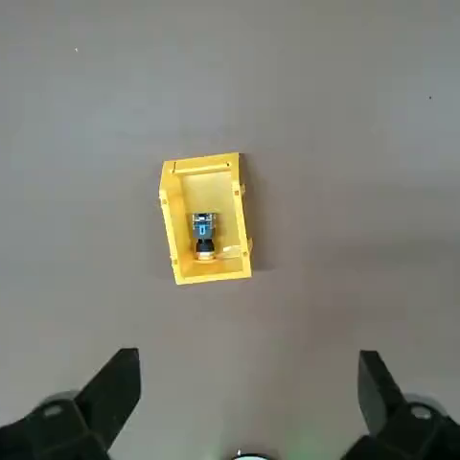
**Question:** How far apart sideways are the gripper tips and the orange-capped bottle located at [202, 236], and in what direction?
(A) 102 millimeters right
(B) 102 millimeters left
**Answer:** B

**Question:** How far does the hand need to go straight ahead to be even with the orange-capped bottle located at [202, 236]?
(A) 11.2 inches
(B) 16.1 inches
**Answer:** B

